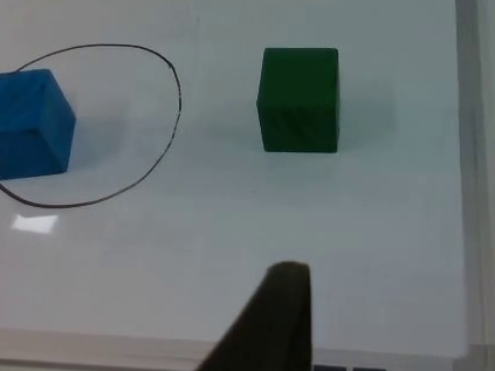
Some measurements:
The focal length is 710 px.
**Can you measure the green cube @ (300, 82) to the blue cube @ (21, 117) in inches? Reply in plain English.**
The segment joining the green cube @ (300, 82) and the blue cube @ (21, 117) has a length of 6.7 inches.

**Determine whether the green cube @ (300, 82) is narrower than 1 inch. Yes or no?**
no

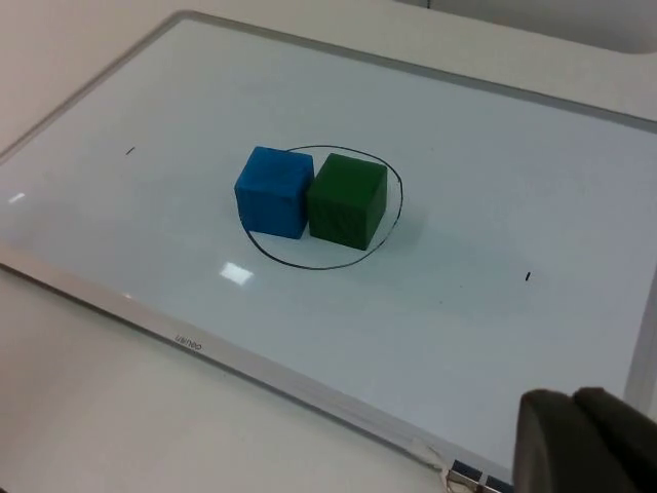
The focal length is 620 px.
**Can you measure the green cube @ (347, 194) to the blue cube @ (274, 180) in inches? Reply in plain English.**
The segment joining the green cube @ (347, 194) and the blue cube @ (274, 180) has a length of 2.3 inches.

**Determine whether the blue cube @ (274, 180) is narrower than 1 inch. Yes or no?**
no

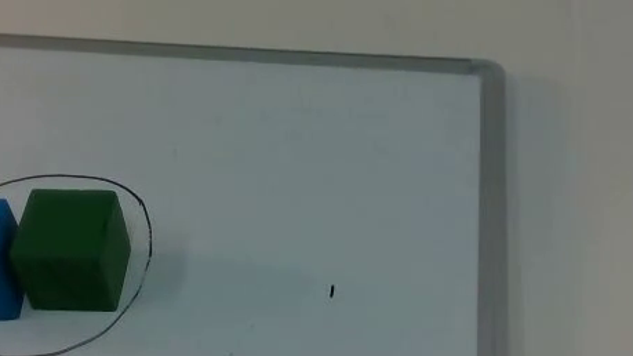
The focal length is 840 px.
**Can you measure the board @ (298, 334) to the green cube @ (72, 249) in inches? Reply in plain English.**
The segment joining the board @ (298, 334) and the green cube @ (72, 249) has a length of 5.2 inches.

